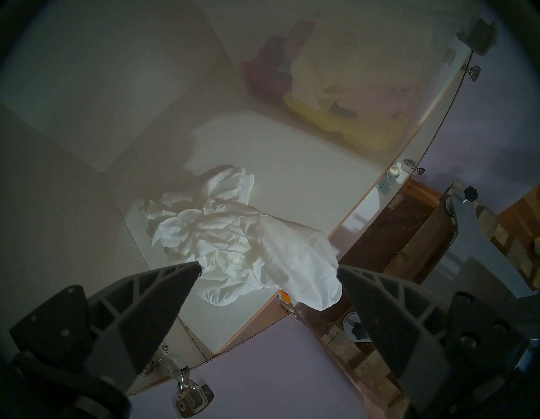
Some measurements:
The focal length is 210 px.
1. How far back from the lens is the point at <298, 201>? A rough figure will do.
Approx. 32 cm.
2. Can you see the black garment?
No.
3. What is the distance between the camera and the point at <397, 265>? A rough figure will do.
Approx. 77 cm.
